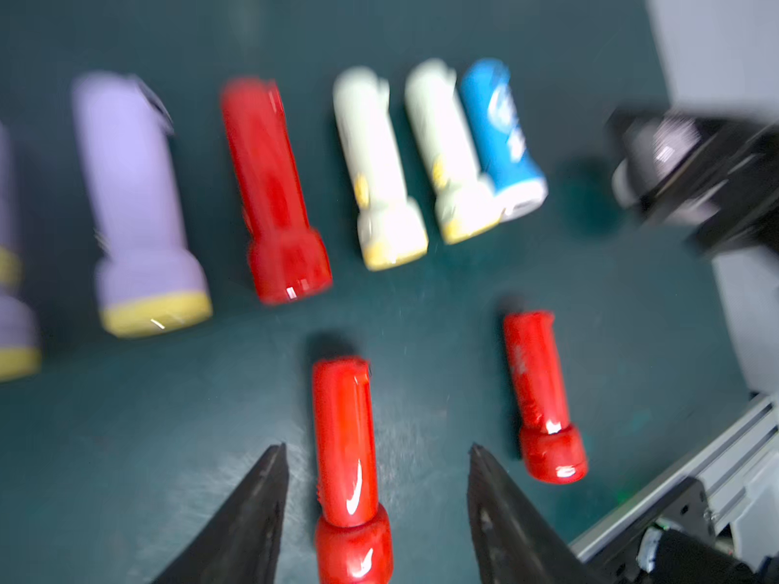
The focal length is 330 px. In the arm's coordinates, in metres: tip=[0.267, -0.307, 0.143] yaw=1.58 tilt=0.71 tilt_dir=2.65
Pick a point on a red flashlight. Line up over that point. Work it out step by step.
Red flashlight: at (551, 441)
Spot straight below the gripper: (302, 391)
Offset right in the picture ≈ 0.182 m
Offset up in the picture ≈ -0.041 m
Picture right, in the arm's axes = (cos(yaw), sin(yaw)) = (cos(1.58), sin(1.58)) = (-0.009, 1.000)
Picture up, in the arm's axes = (-sin(yaw), cos(yaw)) = (-1.000, -0.009)
Move = offset right × picture right + offset up × picture up = 0.182 × (-0.009, 1.000) + (-0.041) × (-1.000, -0.009) = (0.039, 0.182) m
New position = tip + move = (0.267, -0.307) + (0.039, 0.182) = (0.306, -0.125) m
Length of the move = √(0.039² + 0.182²) = 0.186 m
Lined up to begin with (within 0.02 m)? 0.186 ≥ 0.02, so no
